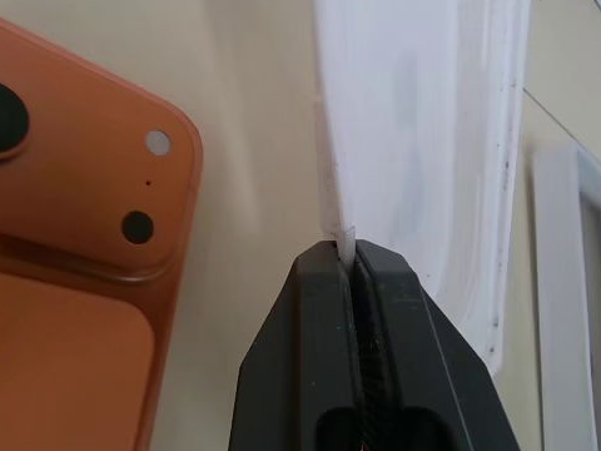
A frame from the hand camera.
How much more distant from the viewpoint is pixel <529, 201> than pixel <138, 179>?

160 mm

Say the depth of pixel <38, 383>.

92 mm

I'd like the distance from the camera to pixel <253, 387>.

63 mm

